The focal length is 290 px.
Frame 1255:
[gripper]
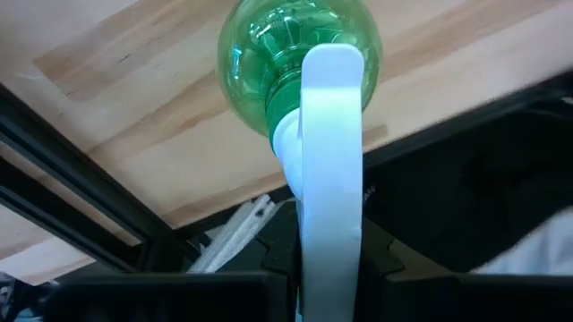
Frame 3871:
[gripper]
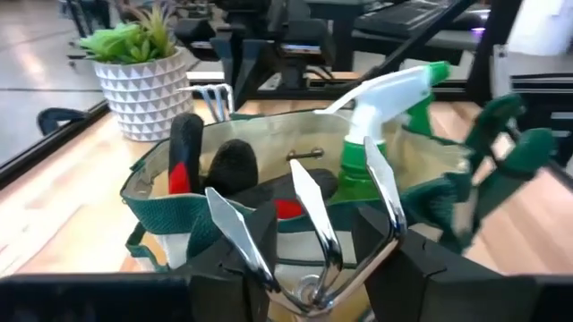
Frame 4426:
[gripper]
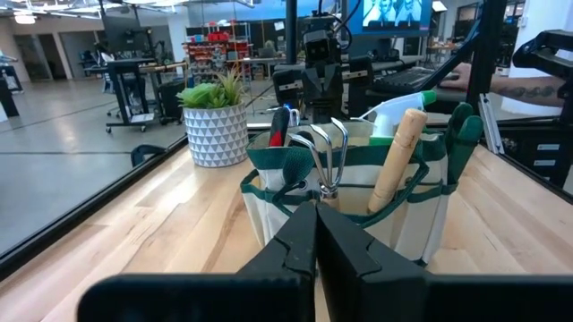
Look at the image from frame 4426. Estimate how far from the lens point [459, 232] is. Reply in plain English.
About 29.3 centimeters from the camera.
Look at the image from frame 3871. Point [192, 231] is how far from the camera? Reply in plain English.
13.5 centimeters.
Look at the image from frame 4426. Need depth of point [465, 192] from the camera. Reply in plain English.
Maybe 34.8 centimeters.
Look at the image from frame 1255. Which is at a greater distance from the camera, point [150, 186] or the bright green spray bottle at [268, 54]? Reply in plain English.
The more distant is point [150, 186].
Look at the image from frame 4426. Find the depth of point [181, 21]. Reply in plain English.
Depth: 381.5 centimeters.
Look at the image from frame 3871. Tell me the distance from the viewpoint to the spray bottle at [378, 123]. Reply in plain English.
I'd estimate 19.4 centimeters.
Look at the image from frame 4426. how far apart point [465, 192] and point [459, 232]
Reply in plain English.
Estimated: 7.5 centimeters.
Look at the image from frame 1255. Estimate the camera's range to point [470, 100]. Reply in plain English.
It's 25.1 centimeters away.
